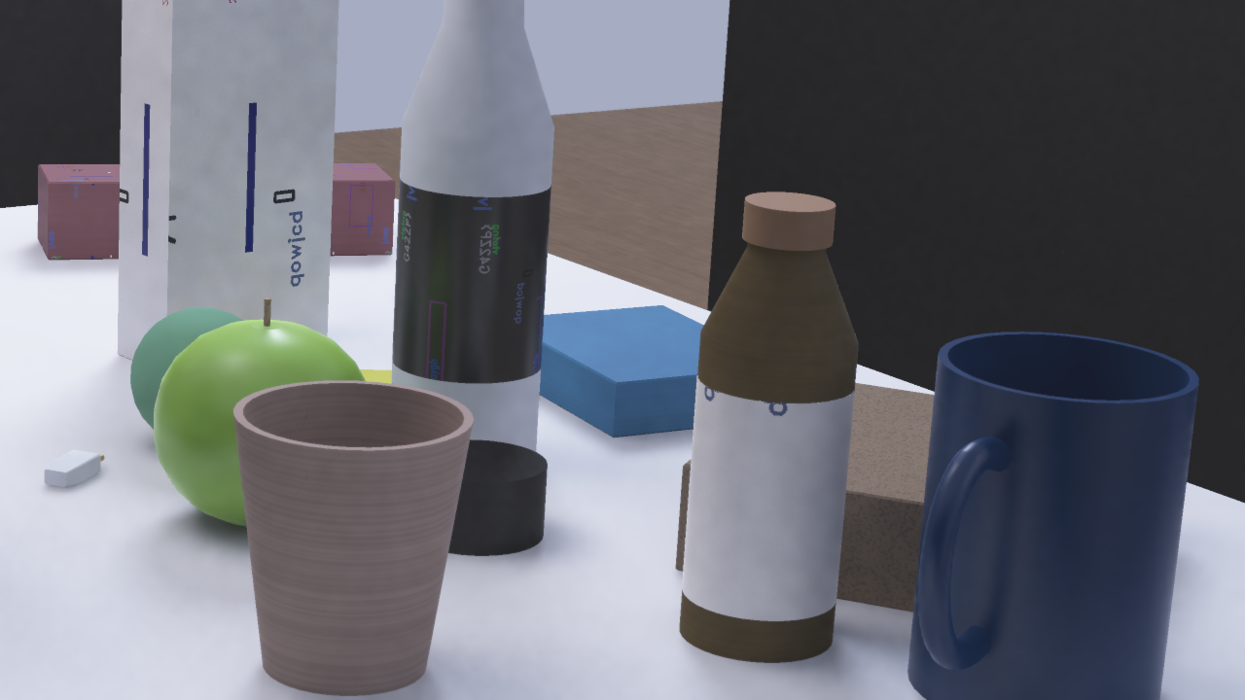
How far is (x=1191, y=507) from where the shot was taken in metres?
1.099

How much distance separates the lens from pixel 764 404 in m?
0.883

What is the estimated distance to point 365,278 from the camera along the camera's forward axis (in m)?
1.381

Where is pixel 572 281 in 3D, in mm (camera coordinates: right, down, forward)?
(-26, -36, 1402)

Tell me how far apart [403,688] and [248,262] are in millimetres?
386

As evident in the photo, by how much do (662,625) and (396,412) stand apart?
123 millimetres

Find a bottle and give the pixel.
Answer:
[770,443]

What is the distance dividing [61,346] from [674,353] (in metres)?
0.279

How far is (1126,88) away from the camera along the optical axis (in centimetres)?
153.8

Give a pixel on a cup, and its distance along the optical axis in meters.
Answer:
(349,527), 0.834 meters

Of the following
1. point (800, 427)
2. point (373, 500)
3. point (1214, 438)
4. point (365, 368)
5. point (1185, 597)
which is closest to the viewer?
point (373, 500)

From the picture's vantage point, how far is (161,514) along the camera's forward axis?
101.2 cm

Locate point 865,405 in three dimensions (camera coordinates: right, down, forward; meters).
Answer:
(0.095, 0.022, 1.064)

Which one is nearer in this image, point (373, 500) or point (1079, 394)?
point (373, 500)

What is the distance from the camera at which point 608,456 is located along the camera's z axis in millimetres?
1116

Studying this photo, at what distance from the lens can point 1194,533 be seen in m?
1.067

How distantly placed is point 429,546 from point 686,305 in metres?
0.532

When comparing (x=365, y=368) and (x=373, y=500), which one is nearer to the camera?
(x=373, y=500)

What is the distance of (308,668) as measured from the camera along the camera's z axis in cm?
85.5
